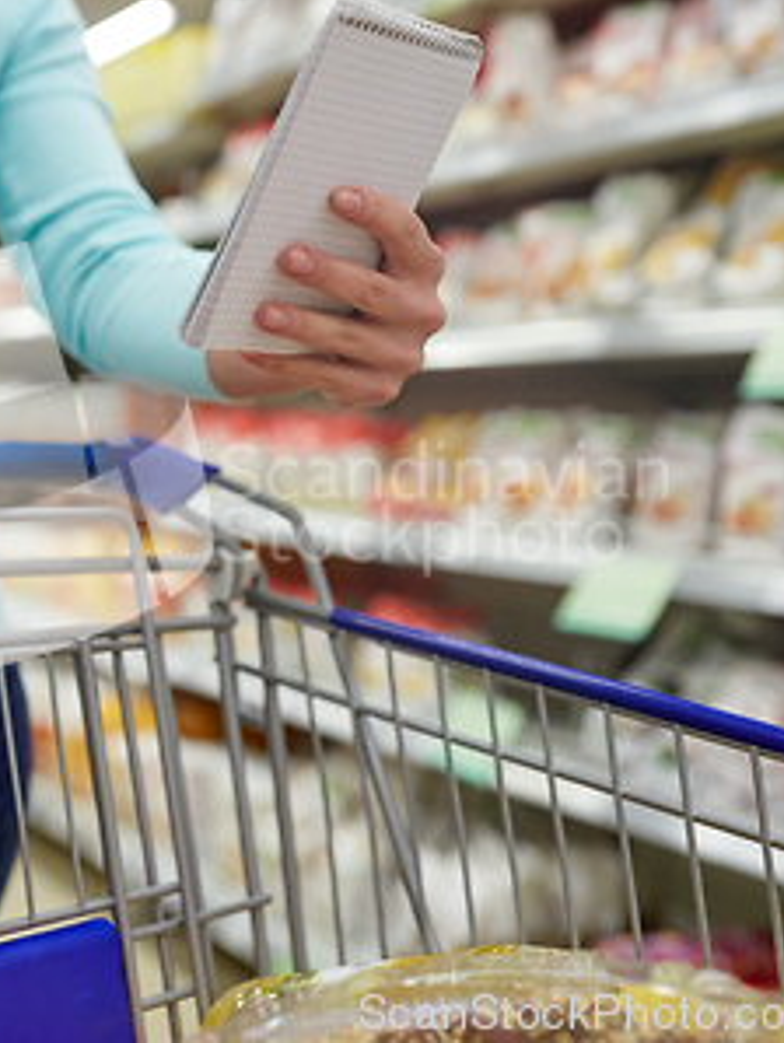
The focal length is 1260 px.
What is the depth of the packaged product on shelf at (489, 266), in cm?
241.8
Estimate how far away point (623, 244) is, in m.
2.197
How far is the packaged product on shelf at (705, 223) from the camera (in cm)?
208.2
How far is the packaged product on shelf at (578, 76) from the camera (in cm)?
224.8
